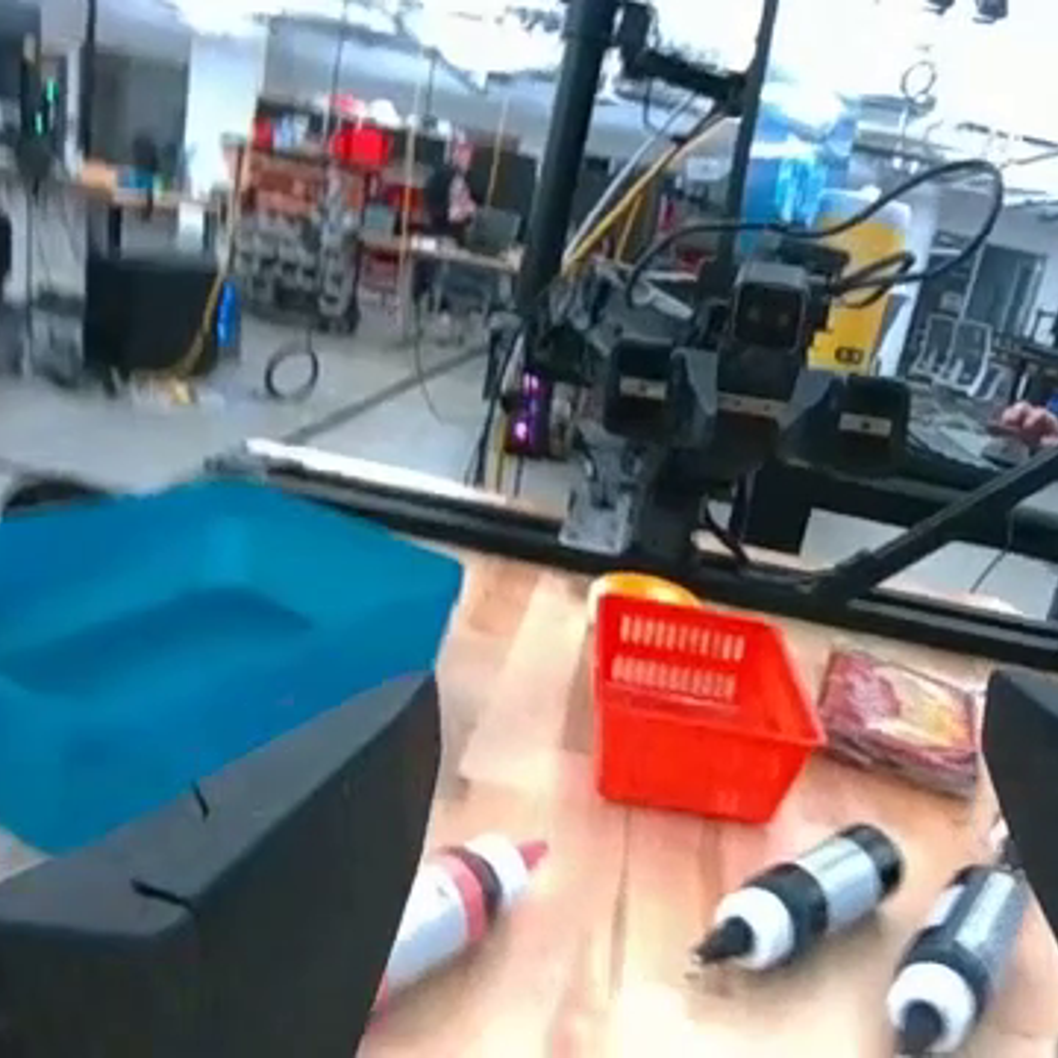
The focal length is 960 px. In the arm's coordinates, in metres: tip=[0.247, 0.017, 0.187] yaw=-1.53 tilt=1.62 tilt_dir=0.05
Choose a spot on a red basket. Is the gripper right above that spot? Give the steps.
Red basket: pixel (712, 733)
Spot straight below the gripper: below the picture
Offset right in the picture ≈ 0.058 m
Offset up in the picture ≈ 0.298 m
Picture right, in the arm's axes = (cos(yaw), sin(yaw)) = (cos(-1.53), sin(-1.53)) = (0.041, -0.999)
Picture up, in the arm's axes = (-sin(yaw), cos(yaw)) = (0.999, 0.041)
Move = offset right × picture right + offset up × picture up = 0.058 × (0.041, -0.999) + 0.298 × (0.999, 0.041) = (0.300, -0.046) m
Goal = tip + move = (0.247, 0.017) + (0.300, -0.046) = (0.547, -0.029) m
Distance to move = √(0.300² + (-0.046)²) = 0.304 m
Lined up (within 0.02 m)? 0.304 ≥ 0.02, so no
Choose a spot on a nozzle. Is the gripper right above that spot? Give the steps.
Nozzle: pixel (724, 944)
Spot straight below the gripper: below the picture
Offset right in the picture ≈ 0.064 m
Offset up in the picture ≈ 0.200 m
Picture right, in the arm's axes = (cos(yaw), sin(yaw)) = (cos(-1.53), sin(-1.53)) = (0.041, -0.999)
Picture up, in the arm's axes = (-sin(yaw), cos(yaw)) = (0.999, 0.041)
Move = offset right × picture right + offset up × picture up = 0.064 × (0.041, -0.999) + 0.200 × (0.999, 0.041) = (0.202, -0.056) m
Goal = tip + move = (0.247, 0.017) + (0.202, -0.056) = (0.449, -0.039) m
Distance to move = √(0.202² + (-0.056)²) = 0.210 m
Lined up (within 0.02 m)? 0.210 ≥ 0.02, so no
